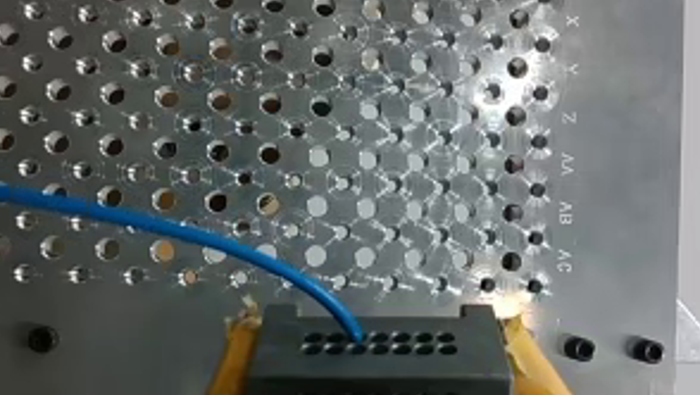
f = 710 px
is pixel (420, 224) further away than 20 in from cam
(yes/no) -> No.
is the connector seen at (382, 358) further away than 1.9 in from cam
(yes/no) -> Yes.
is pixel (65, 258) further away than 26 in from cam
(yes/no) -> No.
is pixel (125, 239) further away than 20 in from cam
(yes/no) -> No.
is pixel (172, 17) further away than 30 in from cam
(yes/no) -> No.
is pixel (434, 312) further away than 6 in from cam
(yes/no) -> Yes.
